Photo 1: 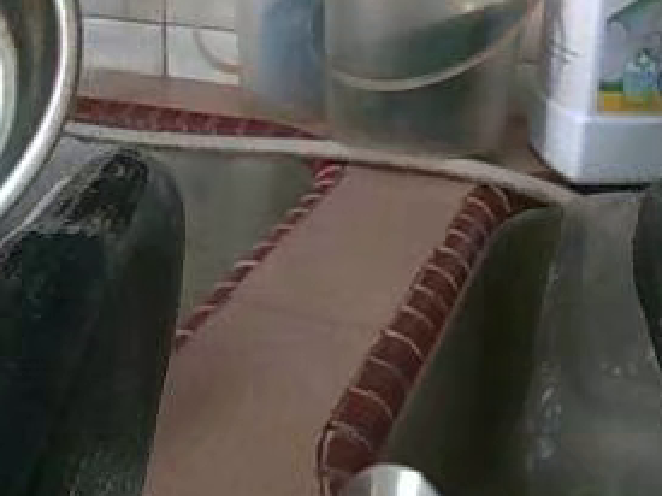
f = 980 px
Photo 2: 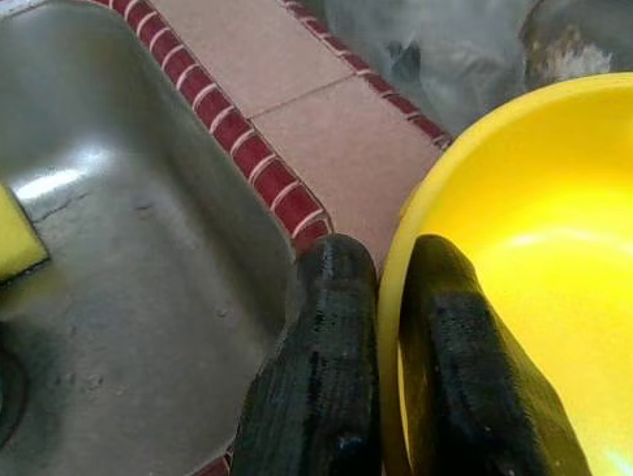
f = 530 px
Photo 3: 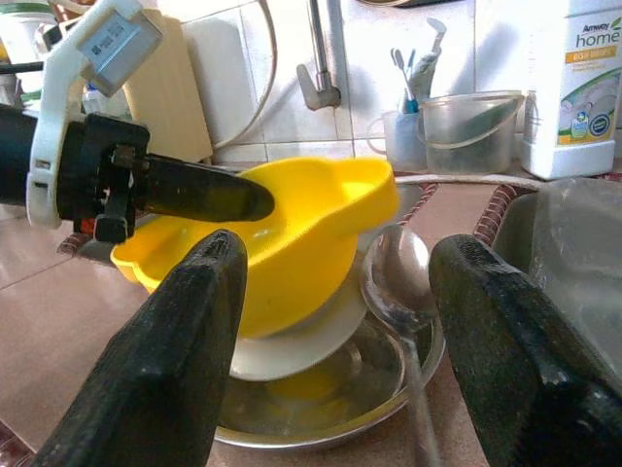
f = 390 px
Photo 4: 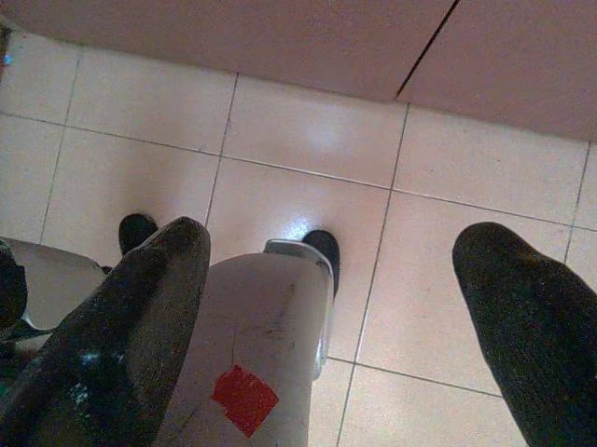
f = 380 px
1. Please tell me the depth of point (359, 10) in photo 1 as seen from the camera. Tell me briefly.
I'd say 18.8 inches.
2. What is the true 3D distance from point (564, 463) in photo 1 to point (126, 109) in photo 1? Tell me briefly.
I'd say 13.1 inches.
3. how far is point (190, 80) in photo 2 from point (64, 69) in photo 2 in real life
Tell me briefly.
Roughly 5.3 inches.
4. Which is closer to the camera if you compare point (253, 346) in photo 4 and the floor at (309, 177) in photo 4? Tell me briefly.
Point (253, 346) in photo 4.
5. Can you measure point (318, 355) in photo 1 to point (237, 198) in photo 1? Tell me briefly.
Estimated: 9.2 inches.
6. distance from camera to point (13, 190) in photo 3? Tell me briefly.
6.9 inches from the camera.
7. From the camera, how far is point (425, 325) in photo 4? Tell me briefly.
Estimated at 23.8 inches.
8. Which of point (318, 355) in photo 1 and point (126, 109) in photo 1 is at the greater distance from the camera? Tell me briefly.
point (126, 109) in photo 1
